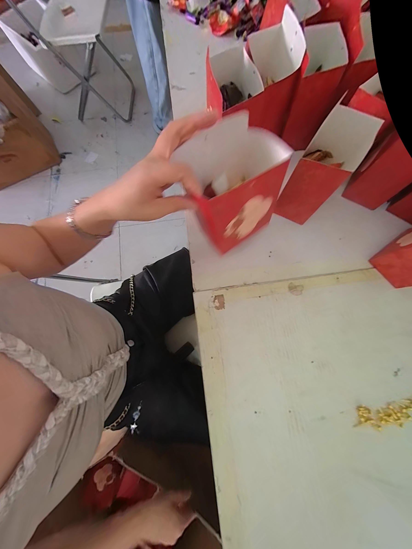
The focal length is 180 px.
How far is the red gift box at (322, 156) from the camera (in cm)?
29.3
